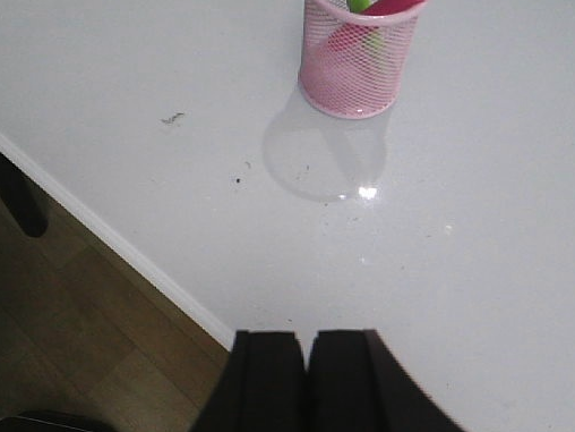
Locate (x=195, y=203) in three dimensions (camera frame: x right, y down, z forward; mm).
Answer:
(-64, -9, 390)

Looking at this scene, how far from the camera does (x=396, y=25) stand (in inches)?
14.04

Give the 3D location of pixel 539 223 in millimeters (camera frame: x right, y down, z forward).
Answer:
(178, 6, 392)

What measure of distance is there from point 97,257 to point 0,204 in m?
0.27

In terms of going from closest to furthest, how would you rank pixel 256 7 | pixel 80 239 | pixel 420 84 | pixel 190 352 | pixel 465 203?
1. pixel 465 203
2. pixel 420 84
3. pixel 256 7
4. pixel 190 352
5. pixel 80 239

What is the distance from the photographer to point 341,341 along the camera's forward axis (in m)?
0.11

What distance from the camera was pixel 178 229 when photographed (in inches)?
14.94

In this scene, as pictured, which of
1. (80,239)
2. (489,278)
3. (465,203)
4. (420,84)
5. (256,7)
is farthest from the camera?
(80,239)

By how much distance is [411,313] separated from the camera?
0.36m

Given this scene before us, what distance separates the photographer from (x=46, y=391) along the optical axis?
1092 mm

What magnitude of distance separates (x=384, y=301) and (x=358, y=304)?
0.02 meters

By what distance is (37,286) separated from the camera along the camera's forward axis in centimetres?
119.9

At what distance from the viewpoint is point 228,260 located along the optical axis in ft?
1.21

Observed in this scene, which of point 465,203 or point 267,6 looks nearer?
point 465,203

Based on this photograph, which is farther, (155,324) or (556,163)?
(155,324)

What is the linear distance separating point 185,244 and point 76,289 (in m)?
0.92

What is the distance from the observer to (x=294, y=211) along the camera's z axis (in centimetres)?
39.0

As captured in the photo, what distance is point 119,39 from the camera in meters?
0.47

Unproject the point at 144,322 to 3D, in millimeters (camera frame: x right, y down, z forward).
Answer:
(-298, 222, 1166)

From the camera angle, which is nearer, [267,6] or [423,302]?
[423,302]

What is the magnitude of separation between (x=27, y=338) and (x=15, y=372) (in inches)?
2.71

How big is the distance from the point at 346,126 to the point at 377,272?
12.3 cm

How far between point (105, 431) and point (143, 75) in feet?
2.70
